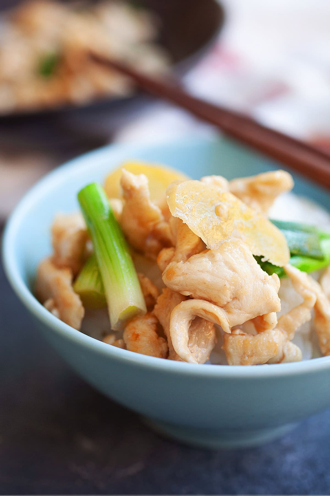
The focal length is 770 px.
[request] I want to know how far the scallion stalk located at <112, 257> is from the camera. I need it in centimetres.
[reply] It's 23.9 cm away.
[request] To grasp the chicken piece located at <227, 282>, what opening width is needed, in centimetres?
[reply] The chicken piece located at <227, 282>: about 2.6 cm.
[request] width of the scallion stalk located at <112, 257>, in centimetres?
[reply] Close to 1.0 cm.
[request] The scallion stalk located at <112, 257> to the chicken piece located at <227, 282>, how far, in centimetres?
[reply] It comes to 4.2 cm.
